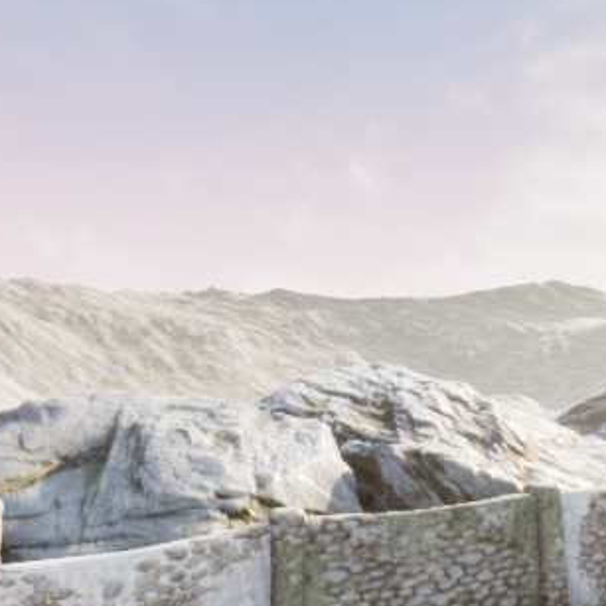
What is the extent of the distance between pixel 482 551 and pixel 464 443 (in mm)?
8330

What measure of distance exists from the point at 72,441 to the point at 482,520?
421 inches

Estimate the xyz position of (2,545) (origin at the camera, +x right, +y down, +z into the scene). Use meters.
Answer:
(-5.81, 4.81, 13.69)

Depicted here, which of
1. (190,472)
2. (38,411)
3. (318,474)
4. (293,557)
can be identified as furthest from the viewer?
(38,411)

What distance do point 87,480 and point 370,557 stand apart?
22.8 feet

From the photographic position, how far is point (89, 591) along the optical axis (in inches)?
465

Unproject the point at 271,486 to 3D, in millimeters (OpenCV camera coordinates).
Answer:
(-606, 4319, 15308)

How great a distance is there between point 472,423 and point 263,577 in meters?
13.1

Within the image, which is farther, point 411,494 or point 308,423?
point 308,423

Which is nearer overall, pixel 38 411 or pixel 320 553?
pixel 320 553

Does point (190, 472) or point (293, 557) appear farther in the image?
point (190, 472)

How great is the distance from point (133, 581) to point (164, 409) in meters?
8.10

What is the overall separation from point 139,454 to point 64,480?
5.62ft

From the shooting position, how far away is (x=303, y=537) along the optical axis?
13449mm

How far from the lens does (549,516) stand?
14.7 metres

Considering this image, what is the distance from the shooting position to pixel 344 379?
27.5m

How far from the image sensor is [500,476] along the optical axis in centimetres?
1729

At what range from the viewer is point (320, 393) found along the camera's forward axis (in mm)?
25267

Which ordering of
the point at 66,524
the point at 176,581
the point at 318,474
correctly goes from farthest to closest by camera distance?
the point at 318,474, the point at 66,524, the point at 176,581

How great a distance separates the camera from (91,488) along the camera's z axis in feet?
50.8

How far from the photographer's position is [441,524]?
14.2 metres

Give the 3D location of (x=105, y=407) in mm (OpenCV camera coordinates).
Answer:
(-5552, 3034, 19478)

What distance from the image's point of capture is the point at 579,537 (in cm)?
1497
